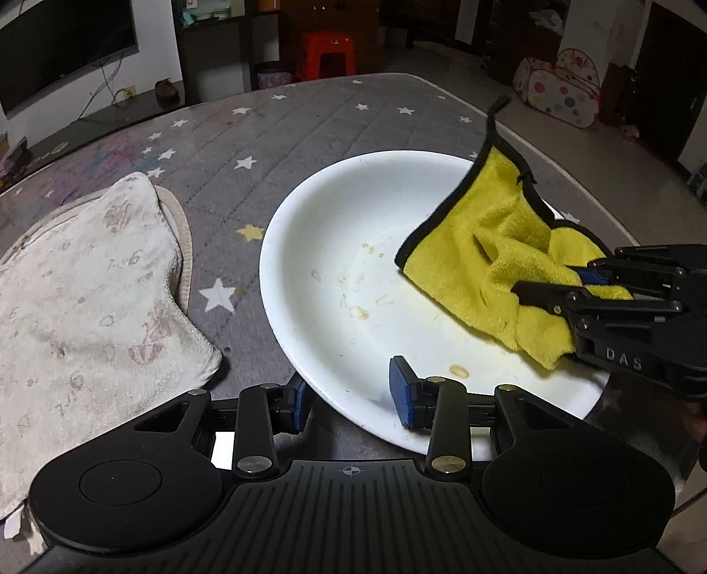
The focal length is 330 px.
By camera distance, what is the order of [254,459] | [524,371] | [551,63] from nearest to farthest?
[254,459] < [524,371] < [551,63]

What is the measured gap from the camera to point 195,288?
0.209 metres

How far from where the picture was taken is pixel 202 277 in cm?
21.5

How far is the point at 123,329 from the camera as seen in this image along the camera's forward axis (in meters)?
0.186

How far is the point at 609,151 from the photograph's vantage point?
2.105 metres

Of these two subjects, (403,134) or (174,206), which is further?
(403,134)

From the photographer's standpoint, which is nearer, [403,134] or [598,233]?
[598,233]

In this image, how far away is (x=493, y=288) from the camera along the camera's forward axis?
19.3 cm

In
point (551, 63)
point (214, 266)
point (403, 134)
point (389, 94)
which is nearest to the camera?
point (214, 266)

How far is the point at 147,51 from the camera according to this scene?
1325 mm

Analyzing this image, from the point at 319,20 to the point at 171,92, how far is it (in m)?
1.060

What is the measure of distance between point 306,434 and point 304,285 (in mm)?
85

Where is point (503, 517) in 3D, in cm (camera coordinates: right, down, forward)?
(2.6, 4.0, 4.3)

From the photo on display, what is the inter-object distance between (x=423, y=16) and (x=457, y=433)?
4.699m

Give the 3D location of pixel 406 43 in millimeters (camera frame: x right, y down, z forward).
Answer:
(689, -3071, 3226)

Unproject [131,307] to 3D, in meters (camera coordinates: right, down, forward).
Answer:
(-0.157, 0.013, 0.197)

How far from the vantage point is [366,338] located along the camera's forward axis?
0.621 ft

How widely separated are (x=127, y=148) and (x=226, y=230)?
27.0cm

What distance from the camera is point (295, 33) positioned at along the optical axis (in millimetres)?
1613

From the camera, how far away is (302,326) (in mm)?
162

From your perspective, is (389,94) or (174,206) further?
(389,94)

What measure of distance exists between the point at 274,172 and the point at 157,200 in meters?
0.116

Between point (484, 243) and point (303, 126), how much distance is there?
268 millimetres
